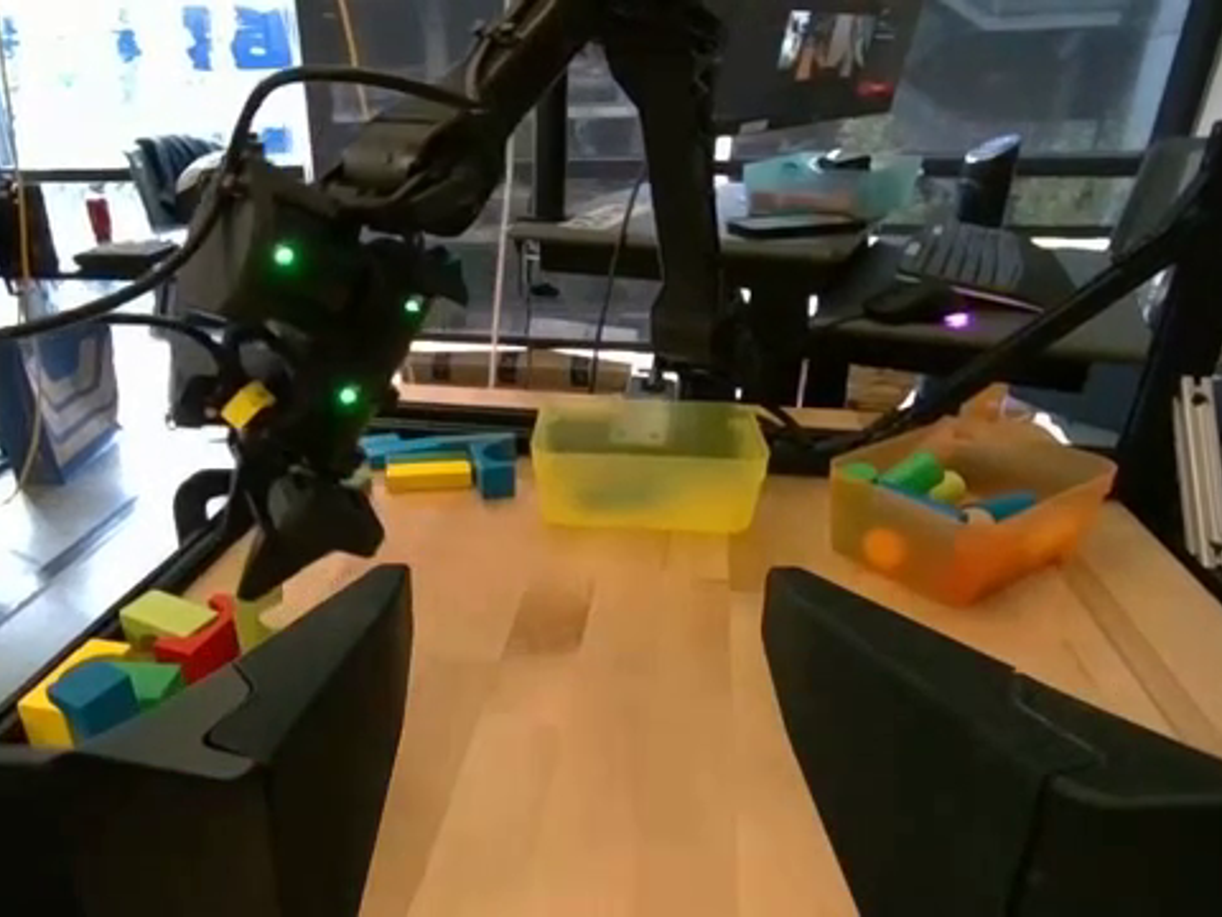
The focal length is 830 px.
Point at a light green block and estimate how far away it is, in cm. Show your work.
Location: (161, 615)
Edges: (123, 624), (200, 606)
Apparent size = √((200 - 123)² + (624 - 606)²) = 79 px
Actual size ≈ 4.9 cm
Distance from the camera = focal length × actual size / apparent size = 830 × 4.9 / 79 = 51.5 cm
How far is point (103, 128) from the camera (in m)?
3.51
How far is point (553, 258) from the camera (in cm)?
117.6
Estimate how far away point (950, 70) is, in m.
2.92
